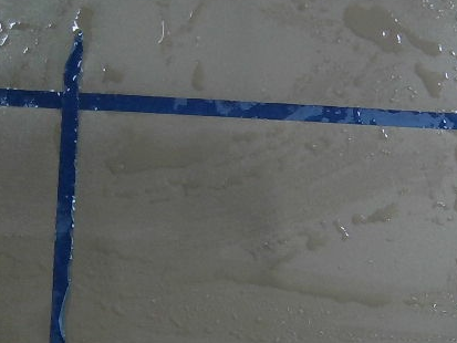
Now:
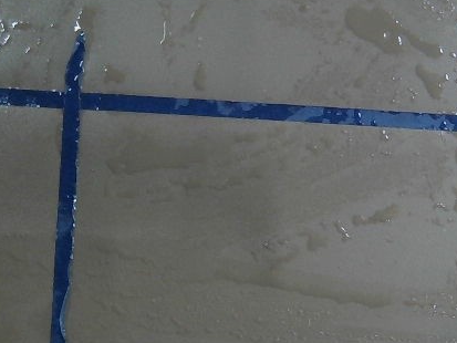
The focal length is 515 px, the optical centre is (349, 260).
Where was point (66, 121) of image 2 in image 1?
[65, 121]
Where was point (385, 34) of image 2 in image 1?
[384, 33]
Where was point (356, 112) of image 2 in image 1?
[355, 111]
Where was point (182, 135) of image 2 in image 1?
[180, 135]
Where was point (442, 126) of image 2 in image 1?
[441, 125]
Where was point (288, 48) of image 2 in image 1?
[286, 47]
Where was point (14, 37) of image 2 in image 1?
[12, 37]
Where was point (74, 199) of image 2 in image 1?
[73, 200]
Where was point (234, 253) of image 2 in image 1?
[233, 253]
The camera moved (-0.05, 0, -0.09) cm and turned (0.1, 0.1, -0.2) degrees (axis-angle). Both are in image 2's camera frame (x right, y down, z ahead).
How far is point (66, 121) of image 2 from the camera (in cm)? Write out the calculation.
Same point in image 1: (65, 121)
Lens distortion: small
Corrected for the turn = (65, 121) rotated by (-0.1, -0.1, 0.2) degrees = (64, 121)
Shift in x = 64 - 66 = -2 px, too small to triangulate
Depth ≈ 30.2 cm
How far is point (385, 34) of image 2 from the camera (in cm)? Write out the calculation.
Same point in image 1: (384, 33)
Lens distortion: small
Corrected for the turn = (384, 33) rotated by (-0.1, -0.1, 0.2) degrees = (384, 34)
Shift in x = 384 - 385 = -1 px, too small to triangulate
Depth ≈ 31.4 cm
